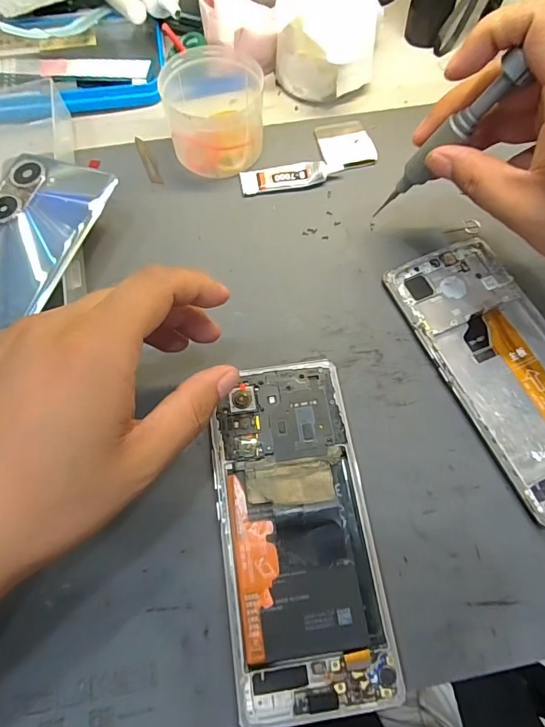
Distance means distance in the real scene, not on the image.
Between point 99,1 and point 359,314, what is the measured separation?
34.4cm

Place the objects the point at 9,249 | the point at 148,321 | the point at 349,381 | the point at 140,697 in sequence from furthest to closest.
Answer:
the point at 9,249 > the point at 349,381 > the point at 140,697 > the point at 148,321

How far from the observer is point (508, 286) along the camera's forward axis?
0.262 metres

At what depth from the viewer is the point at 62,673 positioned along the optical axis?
19.2 centimetres

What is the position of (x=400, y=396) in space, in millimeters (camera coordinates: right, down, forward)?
(72, 18, 242)

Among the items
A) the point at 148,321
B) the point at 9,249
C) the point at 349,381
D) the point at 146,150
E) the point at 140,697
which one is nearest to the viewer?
the point at 148,321

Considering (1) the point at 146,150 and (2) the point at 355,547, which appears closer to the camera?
(2) the point at 355,547

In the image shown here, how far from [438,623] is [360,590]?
0.040 m

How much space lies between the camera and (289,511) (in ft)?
0.664

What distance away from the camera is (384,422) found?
9.34 inches

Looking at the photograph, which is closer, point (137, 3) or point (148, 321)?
point (148, 321)

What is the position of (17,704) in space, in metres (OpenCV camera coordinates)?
(-0.111, 0.149, 0.188)

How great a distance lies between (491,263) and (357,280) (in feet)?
0.273

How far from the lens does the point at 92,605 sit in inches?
7.93

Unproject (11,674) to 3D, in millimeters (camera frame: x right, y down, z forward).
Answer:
(-117, 139, 192)

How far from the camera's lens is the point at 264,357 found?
9.79 inches

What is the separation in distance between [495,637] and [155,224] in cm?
29.4

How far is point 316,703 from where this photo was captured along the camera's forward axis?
185 mm

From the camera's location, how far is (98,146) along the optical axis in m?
0.310

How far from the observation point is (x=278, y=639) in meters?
0.191

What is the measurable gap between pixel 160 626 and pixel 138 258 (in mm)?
204

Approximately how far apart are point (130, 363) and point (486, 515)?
0.189 metres

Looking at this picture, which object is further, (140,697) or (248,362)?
(248,362)
